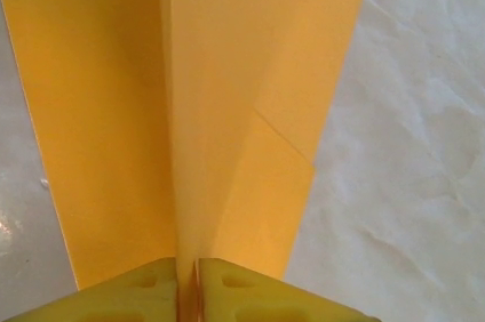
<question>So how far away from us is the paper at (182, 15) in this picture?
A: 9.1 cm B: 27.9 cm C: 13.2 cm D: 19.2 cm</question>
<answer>C</answer>
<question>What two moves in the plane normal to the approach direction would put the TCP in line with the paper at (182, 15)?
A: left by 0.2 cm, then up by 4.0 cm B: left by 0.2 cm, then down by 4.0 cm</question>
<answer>A</answer>
